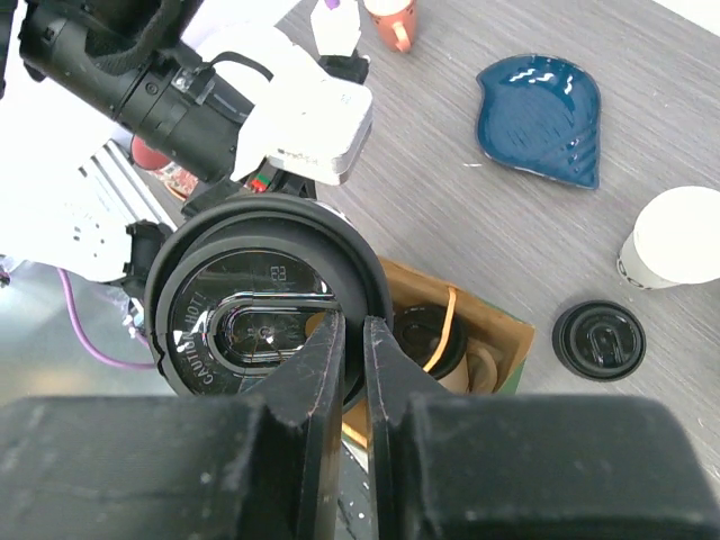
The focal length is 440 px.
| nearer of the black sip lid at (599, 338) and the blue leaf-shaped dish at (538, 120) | the black sip lid |
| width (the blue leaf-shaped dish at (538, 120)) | 14.5 cm |
